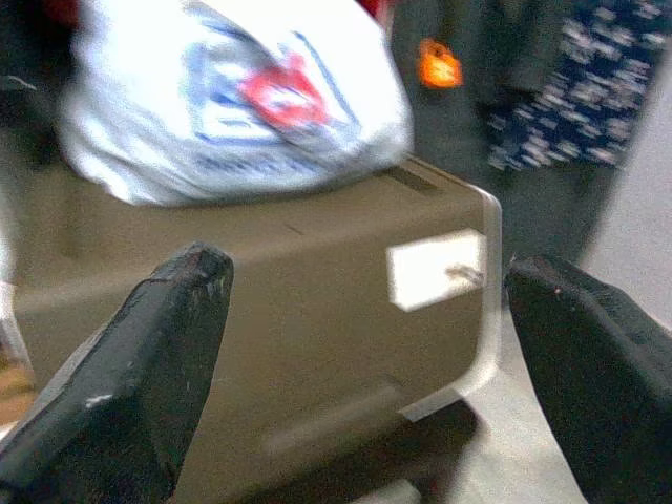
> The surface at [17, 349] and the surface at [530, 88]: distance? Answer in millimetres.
851 millimetres.
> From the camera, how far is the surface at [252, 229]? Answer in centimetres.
37.2 centimetres.
